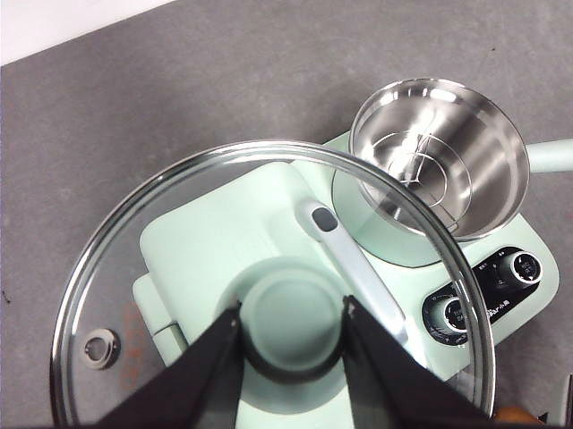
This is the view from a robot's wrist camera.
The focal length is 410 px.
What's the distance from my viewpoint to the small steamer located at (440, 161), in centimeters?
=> 41.1
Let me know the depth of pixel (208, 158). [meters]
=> 0.167
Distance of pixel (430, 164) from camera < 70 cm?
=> Yes.
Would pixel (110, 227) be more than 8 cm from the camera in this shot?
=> Yes.
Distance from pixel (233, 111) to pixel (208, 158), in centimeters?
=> 36.1
